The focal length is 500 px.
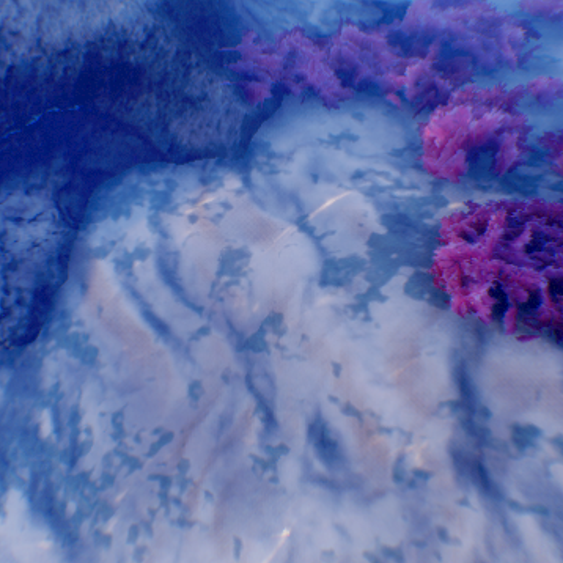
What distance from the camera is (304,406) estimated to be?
385 cm

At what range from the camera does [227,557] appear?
11.5 feet

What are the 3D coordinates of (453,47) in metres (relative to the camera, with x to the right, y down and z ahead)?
(2.22, -3.03, 6.32)

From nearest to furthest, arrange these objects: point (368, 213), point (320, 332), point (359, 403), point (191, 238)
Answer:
1. point (359, 403)
2. point (320, 332)
3. point (368, 213)
4. point (191, 238)

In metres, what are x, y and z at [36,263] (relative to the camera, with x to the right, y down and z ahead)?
(-2.57, -0.21, 5.23)

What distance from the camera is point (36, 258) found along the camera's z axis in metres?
5.23

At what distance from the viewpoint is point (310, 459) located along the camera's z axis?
3.63 meters

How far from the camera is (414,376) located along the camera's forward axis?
3.66m

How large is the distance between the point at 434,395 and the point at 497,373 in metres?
0.44

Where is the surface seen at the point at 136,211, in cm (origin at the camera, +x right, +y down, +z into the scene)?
(-160, -79, 545)

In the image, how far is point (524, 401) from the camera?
10.9 ft

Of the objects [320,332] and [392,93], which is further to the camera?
[392,93]

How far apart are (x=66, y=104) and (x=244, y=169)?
194 cm

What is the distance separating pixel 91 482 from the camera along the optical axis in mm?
4232

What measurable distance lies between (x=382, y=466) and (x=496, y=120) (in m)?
3.12

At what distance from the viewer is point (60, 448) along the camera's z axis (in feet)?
14.8

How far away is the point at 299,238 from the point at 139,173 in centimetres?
219

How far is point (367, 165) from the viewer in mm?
5113

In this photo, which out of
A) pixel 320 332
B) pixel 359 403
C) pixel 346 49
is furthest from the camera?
pixel 346 49

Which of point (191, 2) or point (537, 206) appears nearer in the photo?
point (537, 206)

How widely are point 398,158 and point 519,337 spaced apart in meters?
2.35

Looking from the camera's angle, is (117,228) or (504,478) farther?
(117,228)

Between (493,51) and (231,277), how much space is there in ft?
14.8
